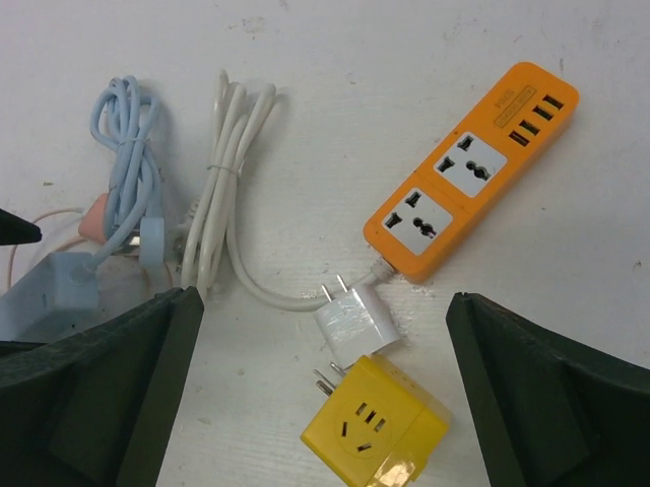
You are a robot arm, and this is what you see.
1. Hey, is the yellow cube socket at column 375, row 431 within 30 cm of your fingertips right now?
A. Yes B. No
A
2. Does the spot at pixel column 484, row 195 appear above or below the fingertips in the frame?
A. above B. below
A
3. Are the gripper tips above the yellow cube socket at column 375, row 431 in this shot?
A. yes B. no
A
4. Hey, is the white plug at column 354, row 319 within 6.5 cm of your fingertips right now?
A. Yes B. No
B
